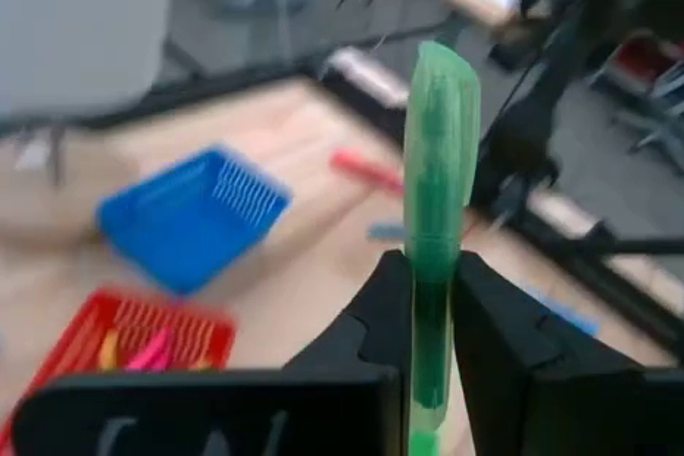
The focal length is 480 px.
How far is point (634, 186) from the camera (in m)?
3.137
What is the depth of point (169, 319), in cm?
38.3
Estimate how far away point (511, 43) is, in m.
2.019
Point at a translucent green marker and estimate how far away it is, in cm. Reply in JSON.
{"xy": [440, 144], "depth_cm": 9.3}
